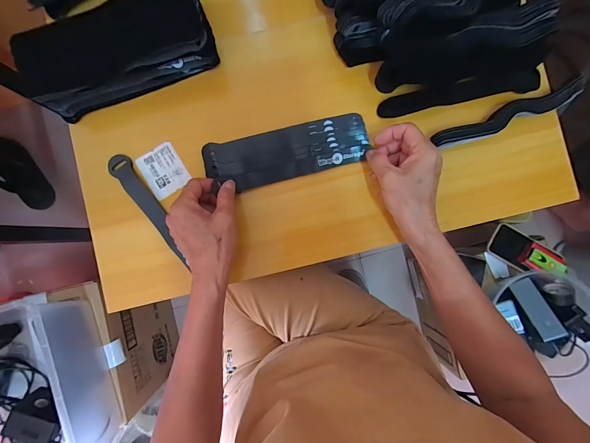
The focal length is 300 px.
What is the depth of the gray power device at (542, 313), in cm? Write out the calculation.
Endpoints: (516, 281), (557, 339)
Real size: about 14.5 cm
Apparent size = sqrt((557 - 516)^2 + (339 - 281)^2) = 71 px
Distance from the camera = focal length * real size / apparent size = 300 * 14.5 / 71 = 61.3 cm
